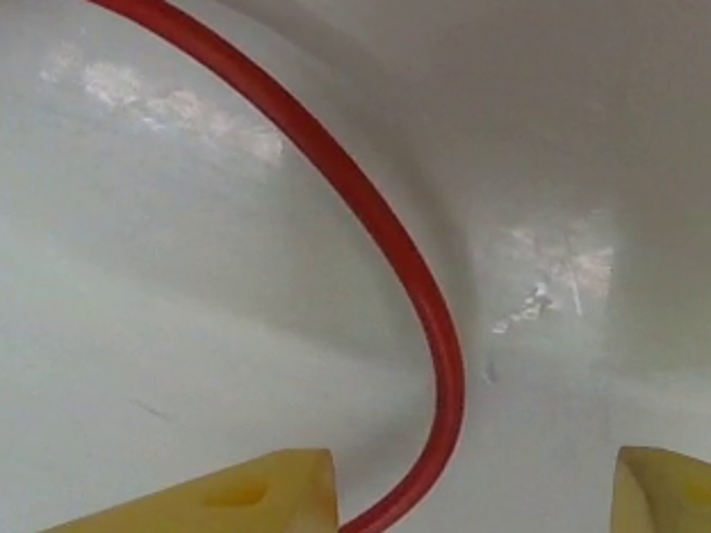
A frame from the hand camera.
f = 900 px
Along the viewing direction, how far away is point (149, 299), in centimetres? It's about 11.1 centimetres away.
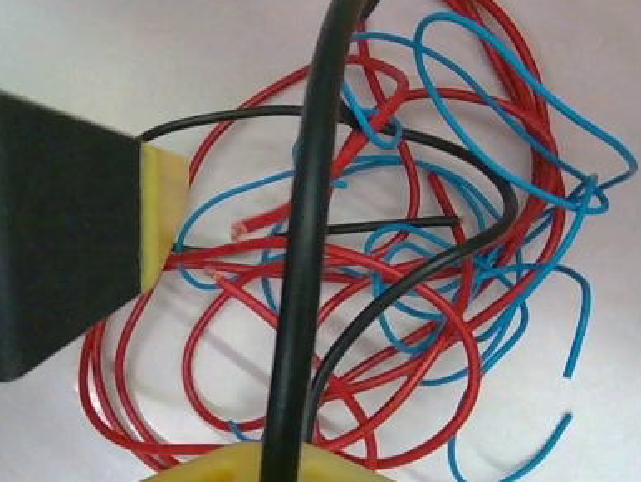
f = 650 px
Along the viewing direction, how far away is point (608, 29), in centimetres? It's about 21.1 centimetres away.
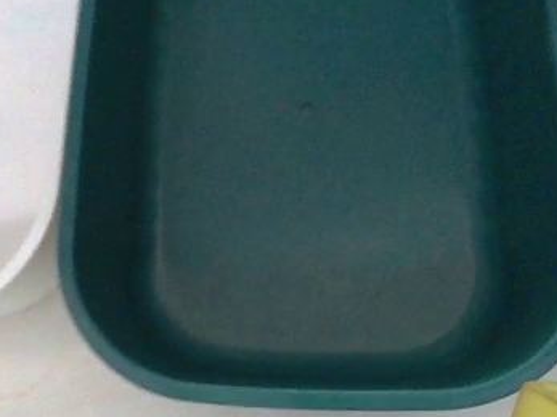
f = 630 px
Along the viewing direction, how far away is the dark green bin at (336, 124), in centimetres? It's about 27.5 centimetres away.
